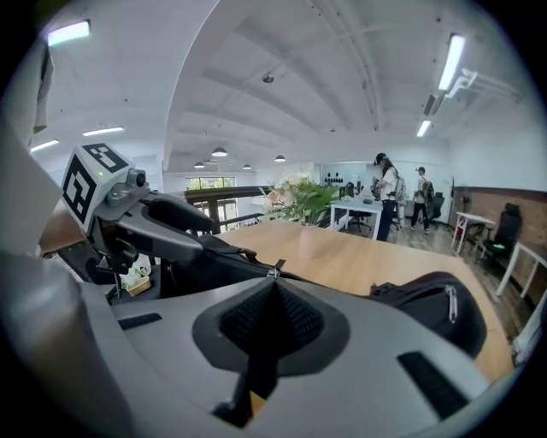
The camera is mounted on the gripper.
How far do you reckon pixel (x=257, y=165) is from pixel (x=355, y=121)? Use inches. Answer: Just about 186 in.
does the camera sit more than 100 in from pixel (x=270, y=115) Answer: yes
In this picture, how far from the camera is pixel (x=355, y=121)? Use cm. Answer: Roughly 361 cm.
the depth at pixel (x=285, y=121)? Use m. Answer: Maybe 4.18 m.
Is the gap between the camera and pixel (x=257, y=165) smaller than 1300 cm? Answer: yes
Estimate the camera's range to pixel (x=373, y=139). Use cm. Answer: It's about 394 cm away.
